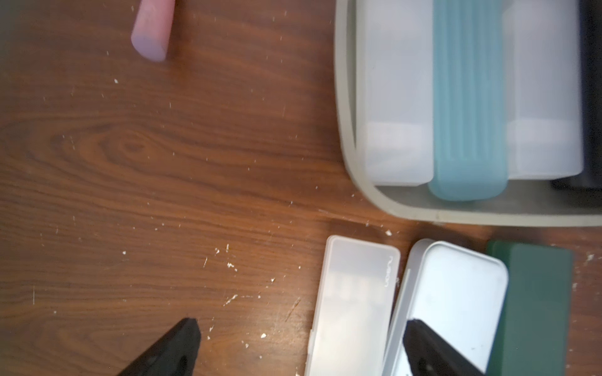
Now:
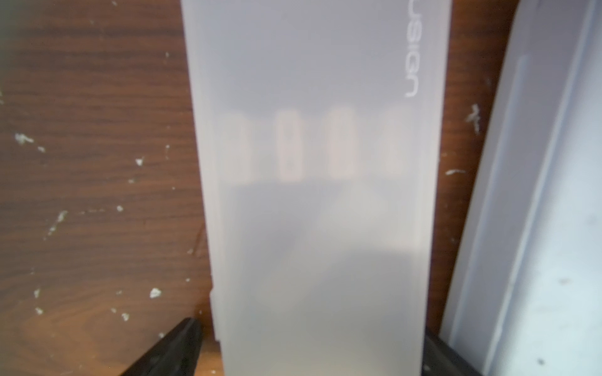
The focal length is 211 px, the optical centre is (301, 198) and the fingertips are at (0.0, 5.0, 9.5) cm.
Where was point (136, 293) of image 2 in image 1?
[254, 334]
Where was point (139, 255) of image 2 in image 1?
[261, 317]
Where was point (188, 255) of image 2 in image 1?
[282, 320]
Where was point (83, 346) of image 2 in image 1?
[222, 358]
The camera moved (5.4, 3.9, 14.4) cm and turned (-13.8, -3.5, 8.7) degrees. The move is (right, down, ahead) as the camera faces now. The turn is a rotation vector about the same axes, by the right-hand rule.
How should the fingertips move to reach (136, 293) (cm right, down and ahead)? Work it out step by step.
Match in image 1: (254, 334)
Lens distortion: small
With the camera's turn undone = (254, 334) rotated by (13.8, 3.5, -8.7) degrees = (287, 274)
Shift in x = 287 - 136 = 151 px
Pixels from centre = 287 - 301 = -14 px
Depth = (focal length * move right - pixels from centre * move ahead) / shift = (211 * 5.4 - (-14) * 14.4) / 151 = (1139.4 - (-201.6)) / 151 = 1341 / 151 = 8.9 cm
Right of the camera ~ -6.9 cm
Down from the camera ~ 3.7 cm
From the fingertips = (right, down, depth) - fingertips = (-6.9, 3.7, 8.9) - (0.0, 5.0, 9.5) = (-6.9, -1.3, -0.6) cm
Between the fingers? no
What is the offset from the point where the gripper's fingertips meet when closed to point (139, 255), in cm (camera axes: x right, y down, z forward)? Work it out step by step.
Match in image 1: (261, 317)
Lens distortion: small
With the camera's turn undone = (261, 317) rotated by (13.8, 3.5, -8.7) degrees = (290, 260)
Shift in x = 290 - 139 = 151 px
Pixels from centre = 290 - 301 = -11 px
Depth = (focal length * move right - pixels from centre * move ahead) / shift = (211 * 5.4 - (-11) * 14.4) / 151 = (1139.4 - (-158.4)) / 151 = 1297.8 / 151 = 8.6 cm
Right of the camera = (x - centre x) * depth / focal length = (139 - 301) * 8.6 / 211 = -6.6 cm
Down from the camera = (y - centre y) * depth / focal length = (255 - 198) * 8.6 / 211 = 2.3 cm
From the fingertips = (right, down, depth) - fingertips = (-6.6, 2.3, 8.6) - (0.0, 5.0, 9.5) = (-6.6, -2.7, -0.9) cm
Between the fingers? no
